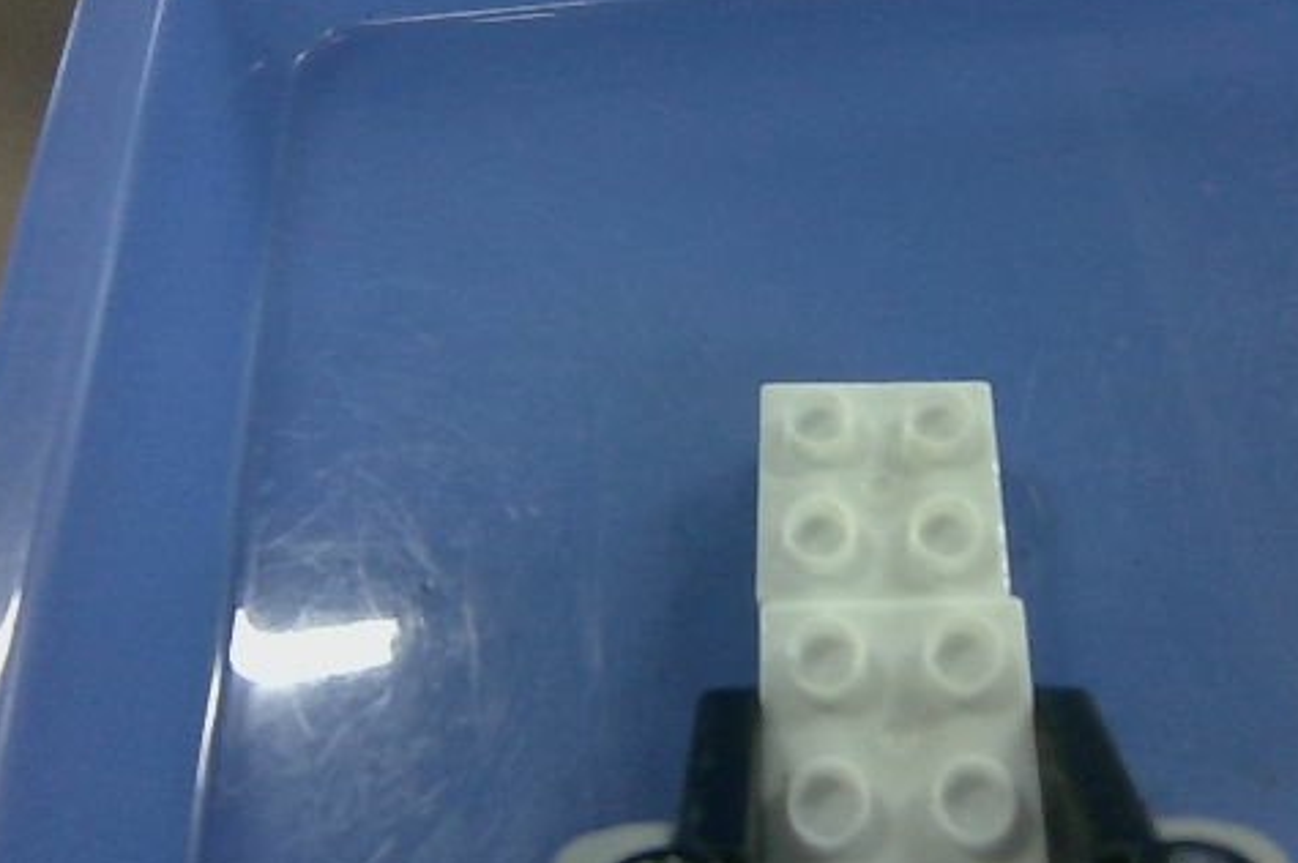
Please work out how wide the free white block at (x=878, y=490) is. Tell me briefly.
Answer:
The span of the free white block at (x=878, y=490) from edge to edge is 3.1 centimeters.
